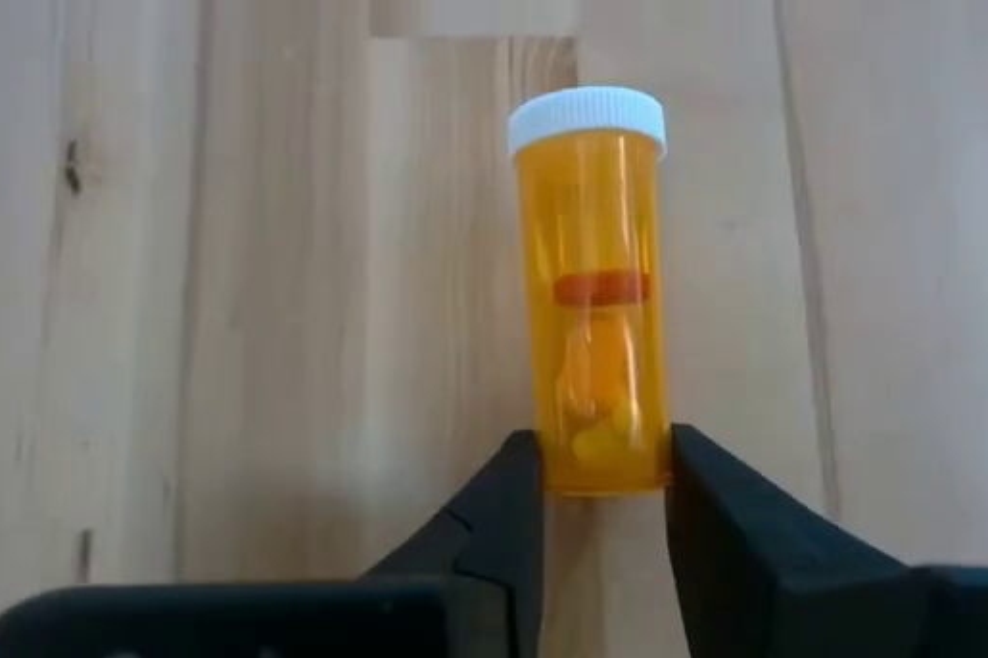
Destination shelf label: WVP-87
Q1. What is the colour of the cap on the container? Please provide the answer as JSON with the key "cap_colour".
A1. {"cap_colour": "white"}

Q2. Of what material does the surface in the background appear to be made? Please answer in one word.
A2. Wood

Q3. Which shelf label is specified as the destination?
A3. Shelf label WVP-87

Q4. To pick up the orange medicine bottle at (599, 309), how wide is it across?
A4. Probably around 0.021 m.

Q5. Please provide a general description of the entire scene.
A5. A translucent orange pill bottle with a white ridged cap is positioned between the two dark jaws of a gripper. Several items, including an elongated reddish one, are visible inside the bottle. The background is a light wooden surface with visible grain and a few dark marks.

